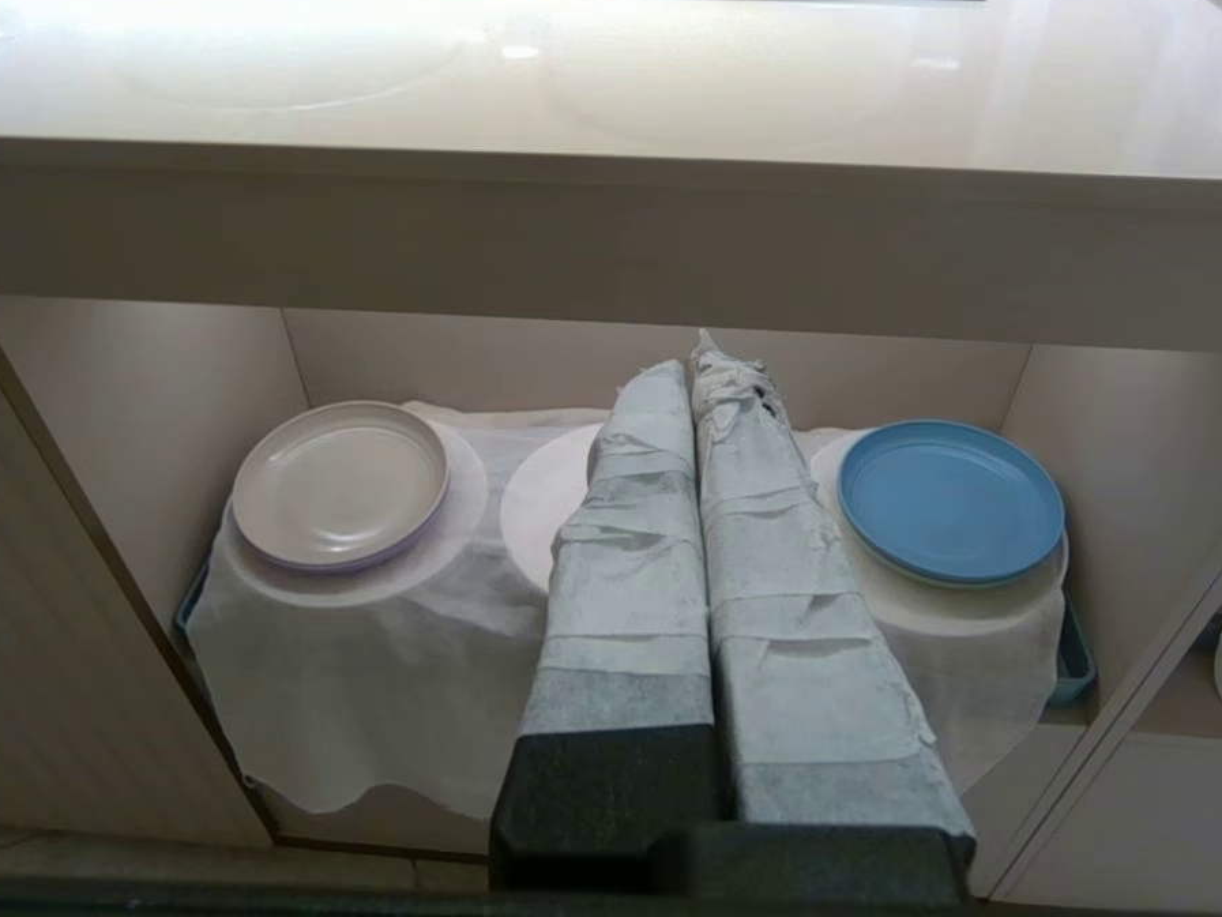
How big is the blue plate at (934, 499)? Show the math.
Actual size ≈ 18.8 cm
Endpoints: (840, 480), (1063, 525)
Size in the image = √((1063 - 840)² + (525 - 480)²) = 227 px
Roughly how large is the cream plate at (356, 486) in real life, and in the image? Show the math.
Actual size ≈ 18.9 cm
Endpoints: (235, 486), (446, 486)
Size in the image = 446 - 235 = 211 px
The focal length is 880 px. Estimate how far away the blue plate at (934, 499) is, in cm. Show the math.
Depth = focal length · actual size / size in the image = 880 · 18.8 / 227 = 72.9 cm
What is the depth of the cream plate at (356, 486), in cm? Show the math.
Depth = focal length · actual size / size in the image = 880 · 18.9 / 211 = 78.8 cm
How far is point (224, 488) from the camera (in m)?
0.824
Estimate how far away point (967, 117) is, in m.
0.442
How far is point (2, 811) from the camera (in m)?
1.011
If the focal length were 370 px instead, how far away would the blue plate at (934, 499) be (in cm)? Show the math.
Depth = focal length · actual size / size in the image = 370 · 18.8 / 227 = 30.6 cm
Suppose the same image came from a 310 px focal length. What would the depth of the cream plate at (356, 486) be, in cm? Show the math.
Depth = focal length · actual size / size in the image = 310 · 18.9 / 211 = 27.8 cm
